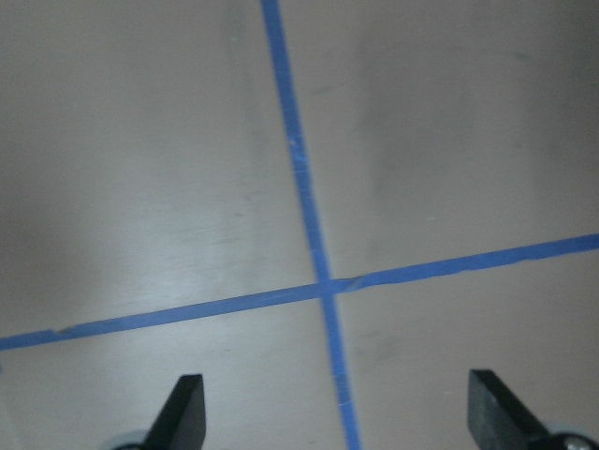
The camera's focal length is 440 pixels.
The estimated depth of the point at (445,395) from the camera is 29.3 cm.
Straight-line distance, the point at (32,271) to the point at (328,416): 22.5 cm.
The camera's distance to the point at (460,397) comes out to 29.3 cm.
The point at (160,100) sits 26.1 cm from the camera.
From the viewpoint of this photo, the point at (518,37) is 24.0 cm away.
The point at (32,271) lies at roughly 29.3 cm from the camera.
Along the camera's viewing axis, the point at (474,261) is 27.0 cm out.
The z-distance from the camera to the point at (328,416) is 30.3 cm.
